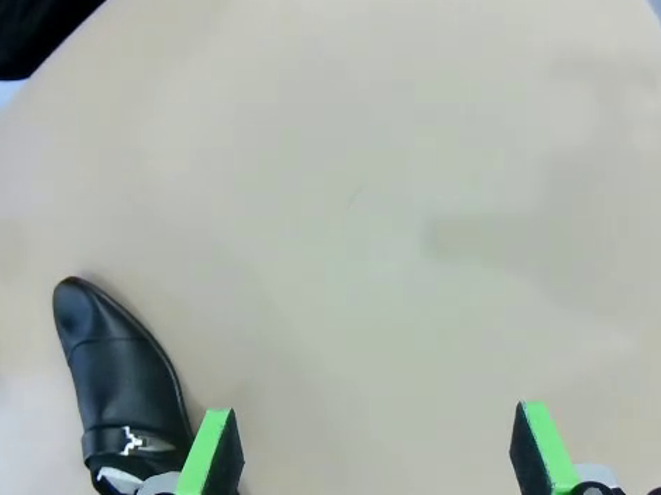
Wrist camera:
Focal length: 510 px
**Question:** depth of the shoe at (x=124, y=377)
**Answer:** approx. 398 mm

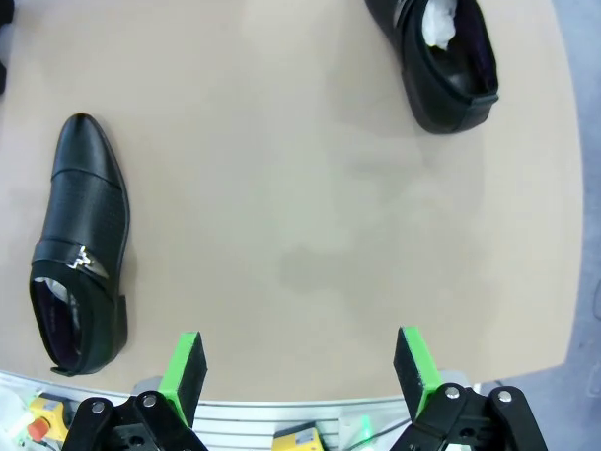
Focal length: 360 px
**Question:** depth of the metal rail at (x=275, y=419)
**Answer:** approx. 517 mm

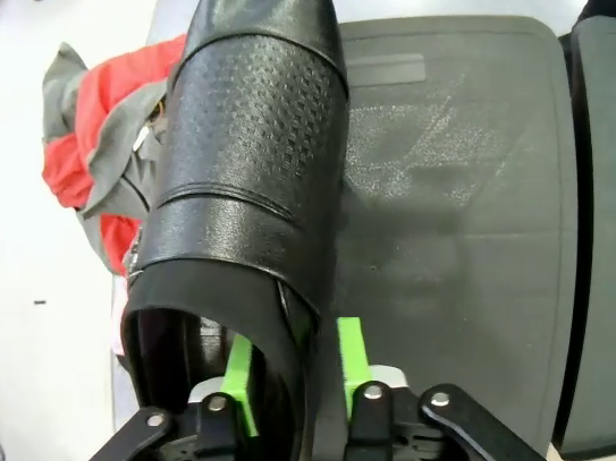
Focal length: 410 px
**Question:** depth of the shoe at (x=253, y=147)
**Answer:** approx. 142 mm

